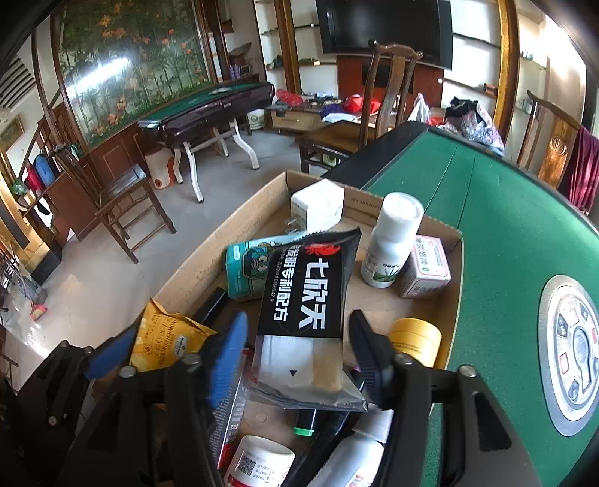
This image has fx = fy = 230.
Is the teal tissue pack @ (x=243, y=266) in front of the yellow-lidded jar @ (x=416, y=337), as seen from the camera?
No.
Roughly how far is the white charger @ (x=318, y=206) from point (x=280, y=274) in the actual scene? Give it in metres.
That's roughly 0.091 metres.
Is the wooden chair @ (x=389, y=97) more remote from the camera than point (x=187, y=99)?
No.
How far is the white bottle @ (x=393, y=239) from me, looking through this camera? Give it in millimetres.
About 138 millimetres.
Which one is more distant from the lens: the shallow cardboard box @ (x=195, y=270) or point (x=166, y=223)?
Point (x=166, y=223) is further away.
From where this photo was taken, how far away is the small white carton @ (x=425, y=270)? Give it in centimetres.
Maybe 15.1 centimetres.
